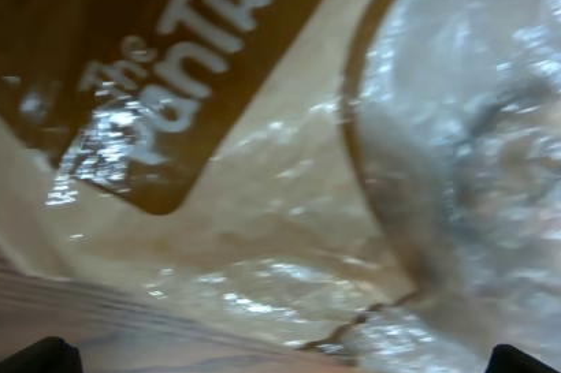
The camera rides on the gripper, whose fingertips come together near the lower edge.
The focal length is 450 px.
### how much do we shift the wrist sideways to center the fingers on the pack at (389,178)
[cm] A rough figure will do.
right by 3cm

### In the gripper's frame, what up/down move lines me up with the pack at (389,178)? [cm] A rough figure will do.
up by 3cm

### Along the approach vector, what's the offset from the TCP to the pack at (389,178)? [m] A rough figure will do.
0.04m

